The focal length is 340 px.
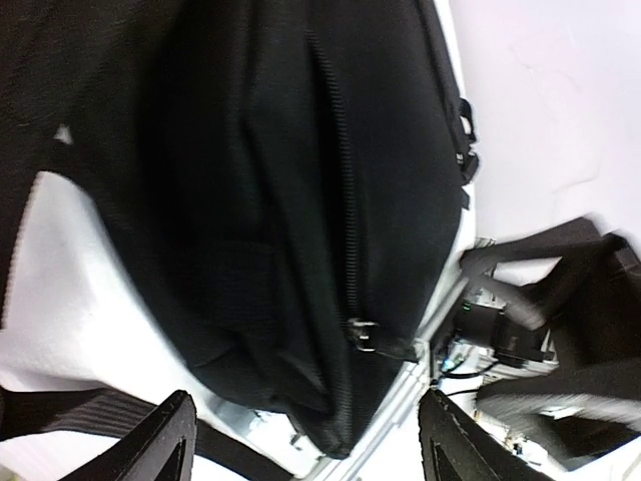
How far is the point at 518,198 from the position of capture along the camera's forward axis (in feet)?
1.68

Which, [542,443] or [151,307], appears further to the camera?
[151,307]

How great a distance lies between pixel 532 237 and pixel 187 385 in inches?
7.51

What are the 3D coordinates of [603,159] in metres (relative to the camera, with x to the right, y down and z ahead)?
(0.457, -0.117, 0.390)

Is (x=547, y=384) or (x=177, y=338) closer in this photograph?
(x=547, y=384)

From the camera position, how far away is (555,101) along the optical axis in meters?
0.41

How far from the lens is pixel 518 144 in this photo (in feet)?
1.56

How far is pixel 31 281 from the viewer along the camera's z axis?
0.351ft

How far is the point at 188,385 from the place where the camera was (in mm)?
169

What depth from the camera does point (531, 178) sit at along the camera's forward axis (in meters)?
0.48

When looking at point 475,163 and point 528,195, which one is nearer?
point 475,163

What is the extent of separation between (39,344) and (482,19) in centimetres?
62.8

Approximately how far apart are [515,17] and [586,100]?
16.7cm

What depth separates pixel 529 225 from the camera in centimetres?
51.8

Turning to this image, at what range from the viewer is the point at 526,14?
373mm

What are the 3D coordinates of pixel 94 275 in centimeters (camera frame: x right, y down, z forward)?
(-9.6, 1.8, 12.9)

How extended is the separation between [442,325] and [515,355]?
0.368 feet

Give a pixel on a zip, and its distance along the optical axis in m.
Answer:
[346, 200], 0.128 m
